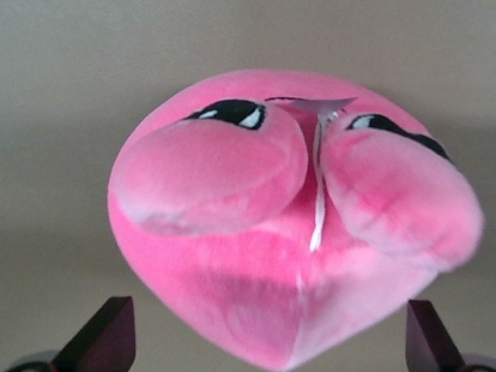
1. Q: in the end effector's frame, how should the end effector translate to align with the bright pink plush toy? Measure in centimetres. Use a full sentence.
The sideways and vertical offset from the gripper's axis to the bright pink plush toy is 0.4 cm to the right and 4.3 cm up.
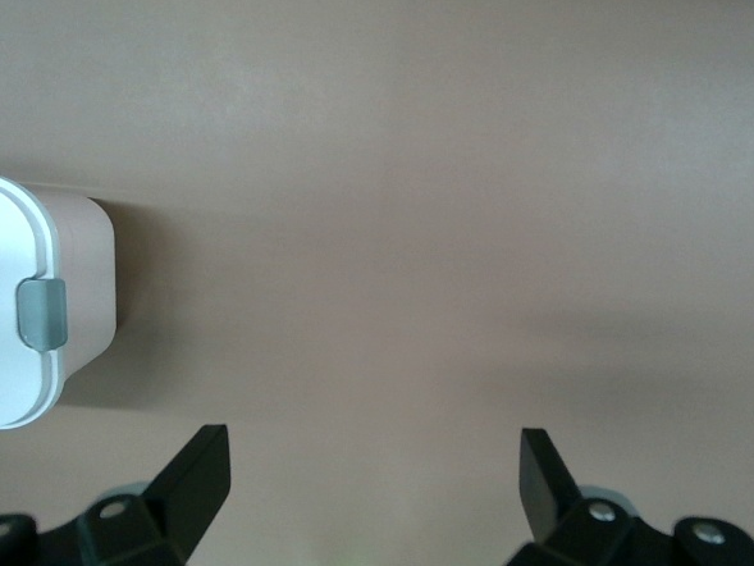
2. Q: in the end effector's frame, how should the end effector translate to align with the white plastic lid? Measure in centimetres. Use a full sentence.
The sideways and vertical offset from the gripper's axis to the white plastic lid is 32.1 cm to the left and 0.3 cm up.
